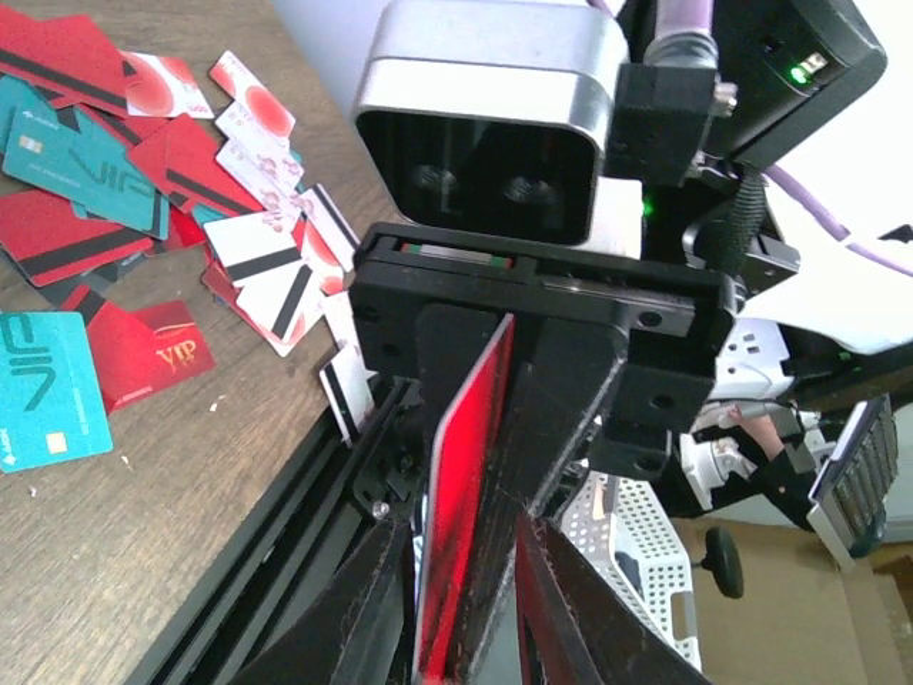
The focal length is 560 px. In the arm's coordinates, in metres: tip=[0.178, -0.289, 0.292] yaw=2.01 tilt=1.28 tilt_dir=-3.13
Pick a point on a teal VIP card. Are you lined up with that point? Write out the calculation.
Teal VIP card: at (52, 410)
Going straight down, the gripper lands at: (451, 554)
Error right in the image ≈ 0.003 m
Error up in the image ≈ 0.124 m
Image right, in the arm's axes = (cos(yaw), sin(yaw)) = (cos(2.01), sin(2.01)) = (-0.425, 0.905)
Image up, in the arm's axes = (-sin(yaw), cos(yaw)) = (-0.905, -0.425)
Move = error right × image right + error up × image up = 0.003 × (-0.425, 0.905) + 0.124 × (-0.905, -0.425) = (-0.113, -0.050) m
New position = tip + move = (0.178, -0.289) + (-0.113, -0.050) = (0.065, -0.339) m
Distance to move = √((-0.113)² + (-0.050)²) = 0.124 m
Lined up (within 0.02 m)? 0.124 ≥ 0.02, so no
